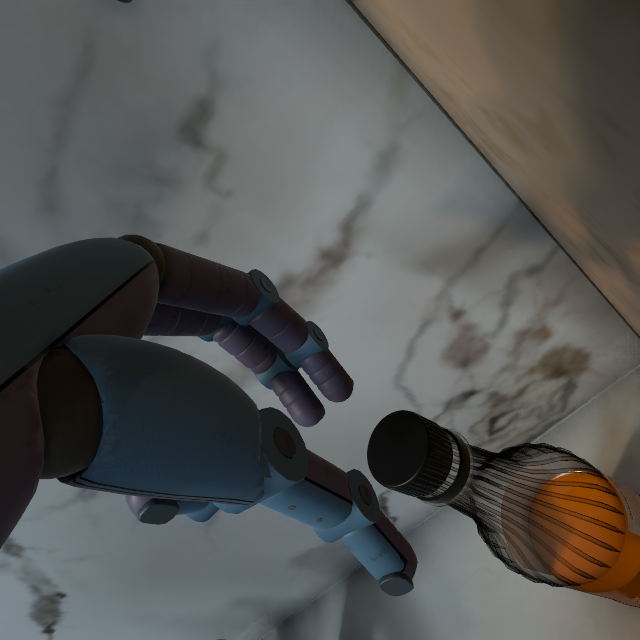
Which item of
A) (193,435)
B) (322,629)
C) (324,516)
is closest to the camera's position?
(193,435)

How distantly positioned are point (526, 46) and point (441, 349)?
0.883 ft

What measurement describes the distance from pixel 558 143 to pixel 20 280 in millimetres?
126

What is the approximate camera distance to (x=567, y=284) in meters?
0.332

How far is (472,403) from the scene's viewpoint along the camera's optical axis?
1.288ft

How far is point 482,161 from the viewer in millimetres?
257

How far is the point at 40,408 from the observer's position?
0.249 feet

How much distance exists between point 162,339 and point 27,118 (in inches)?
5.05

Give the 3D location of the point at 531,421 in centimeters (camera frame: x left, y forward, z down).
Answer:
(-18.8, 43.1, 9.0)

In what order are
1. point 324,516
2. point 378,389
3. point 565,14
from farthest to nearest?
point 378,389
point 324,516
point 565,14

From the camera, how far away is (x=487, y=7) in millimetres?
88

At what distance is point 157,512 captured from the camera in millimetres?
127

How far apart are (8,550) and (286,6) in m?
0.414

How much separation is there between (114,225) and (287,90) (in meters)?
0.103

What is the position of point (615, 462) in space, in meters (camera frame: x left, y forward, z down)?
(-0.242, 0.397, 0.117)

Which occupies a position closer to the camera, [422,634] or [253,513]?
[253,513]

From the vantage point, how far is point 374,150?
9.43 inches

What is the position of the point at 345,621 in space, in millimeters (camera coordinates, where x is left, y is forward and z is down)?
(-27, 518, 322)

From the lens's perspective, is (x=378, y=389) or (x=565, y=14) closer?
(x=565, y=14)

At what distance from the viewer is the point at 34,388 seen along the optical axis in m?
0.075

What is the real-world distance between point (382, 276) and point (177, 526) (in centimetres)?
27.6

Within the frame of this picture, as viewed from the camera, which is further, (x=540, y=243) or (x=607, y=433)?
(x=607, y=433)

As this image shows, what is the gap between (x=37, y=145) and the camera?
0.203 m
